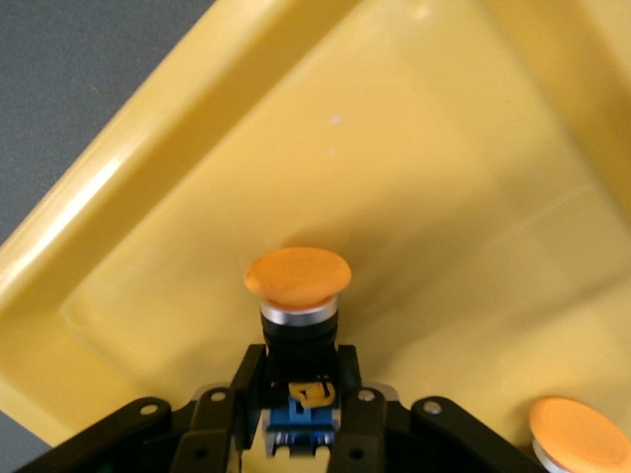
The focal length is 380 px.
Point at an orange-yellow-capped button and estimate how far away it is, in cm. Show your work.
Position in the image: (297, 278)
Edge pixels: (245, 277), (350, 277)
Span in the image = 350 - 245 = 105 px
Physical span ~ 3.7 cm
Depth = focal length * physical span / span in the image = 380 * 3.7 / 105 = 13.4 cm
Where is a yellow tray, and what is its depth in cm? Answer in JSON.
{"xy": [439, 143], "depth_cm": 14.3}
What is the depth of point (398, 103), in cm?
13.9
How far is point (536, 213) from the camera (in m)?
0.15
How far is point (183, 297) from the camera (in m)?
0.17
